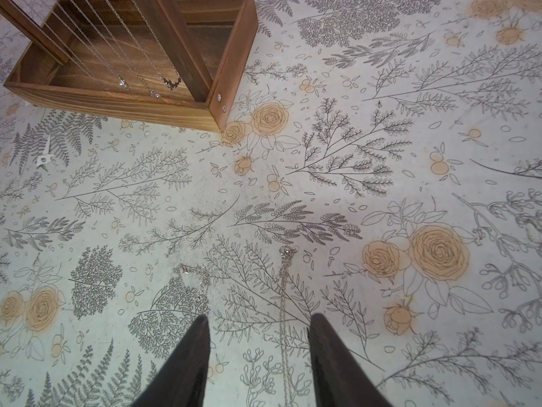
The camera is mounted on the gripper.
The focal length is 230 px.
<question>Compute the depth of the spot at pixel [375, 300] in camera coordinates. Give it in metres. Leave out the unit.</question>
<answer>0.184</answer>
<question>Compute the depth of the spot at pixel [269, 68] in camera coordinates. Give it in metres. Leave out the unit.</question>
<answer>0.262</answer>
<question>Compute the depth of the spot at pixel [421, 390] in camera coordinates. Give it in metres. Leave out the unit.</question>
<answer>0.167</answer>
<question>Compute the depth of the spot at pixel [231, 250] in camera coordinates. Give it in metres. Leave out the unit.</question>
<answer>0.204</answer>
<question>Compute the depth of the spot at pixel [14, 273] in camera coordinates. Give it in metres. Leave out the unit.</question>
<answer>0.215</answer>
<question>Compute the depth of the spot at pixel [273, 257] in camera coordinates. Give it in metres. Leave out the unit.</question>
<answer>0.200</answer>
<question>What depth would a depth sensor at the camera report for the spot at pixel [269, 90], in metres? Leave out the unit.</question>
<answer>0.252</answer>
<question>Taking depth into account, what's the distance between the spot at pixel [273, 257] and the spot at pixel [269, 90], in metres? Leave out the unit.</question>
<answer>0.171</answer>
